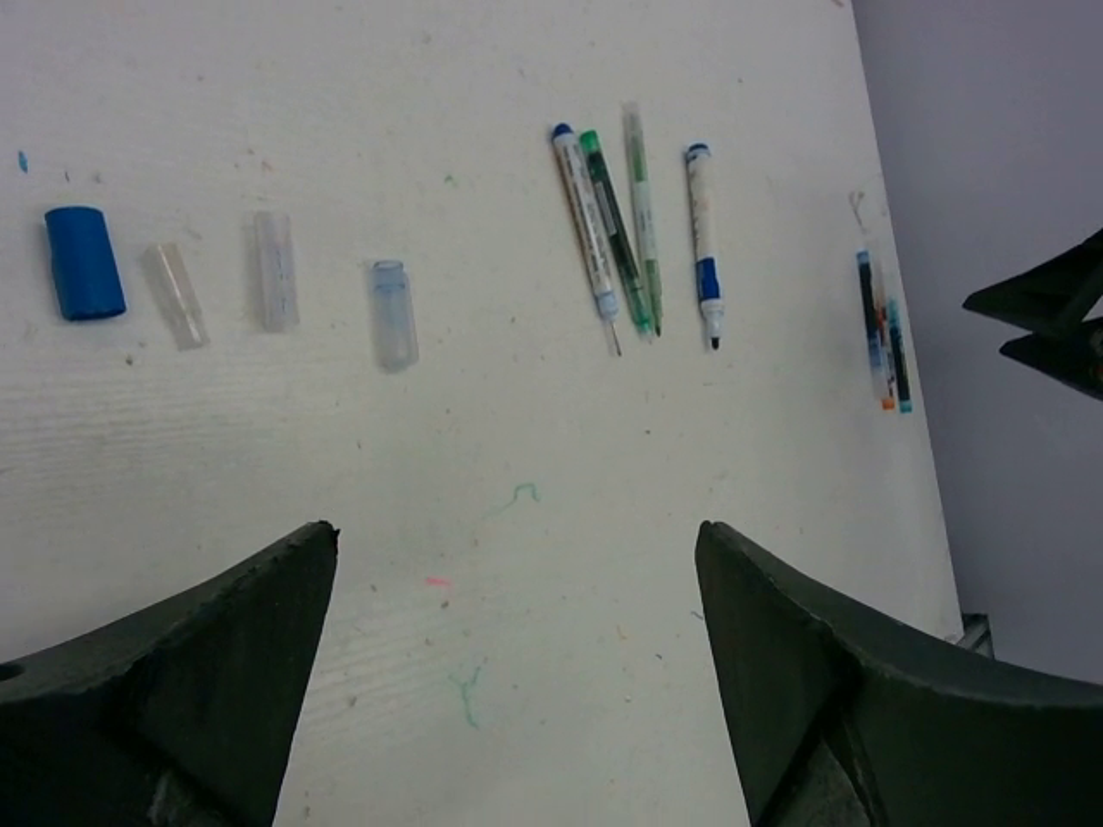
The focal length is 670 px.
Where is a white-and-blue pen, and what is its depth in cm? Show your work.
Location: (698, 159)
Edge pixels: (697, 143), (714, 348)
Size in pixels = √((714 − 697)² + (348 − 143)²) = 206 px
True size ≈ 13.8 cm
Depth = focal length × true size ÷ size in pixels = 670 × 13.8 ÷ 206 = 44.9 cm
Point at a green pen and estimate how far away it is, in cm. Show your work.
Location: (598, 173)
Edge pixels: (588, 131), (648, 338)
Size in pixels = √((648 − 588)² + (338 − 131)²) = 216 px
True size ≈ 11.9 cm
Depth = focal length × true size ÷ size in pixels = 670 × 11.9 ÷ 216 = 36.9 cm
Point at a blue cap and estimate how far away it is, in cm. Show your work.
Location: (87, 274)
Edge pixels: (70, 207), (95, 318)
Size in pixels = √((95 − 70)² + (318 − 207)²) = 114 px
True size ≈ 3.3 cm
Depth = focal length × true size ÷ size in pixels = 670 × 3.3 ÷ 114 = 19.4 cm
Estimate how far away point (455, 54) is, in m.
0.319
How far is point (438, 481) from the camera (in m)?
0.279
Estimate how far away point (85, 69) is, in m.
0.210
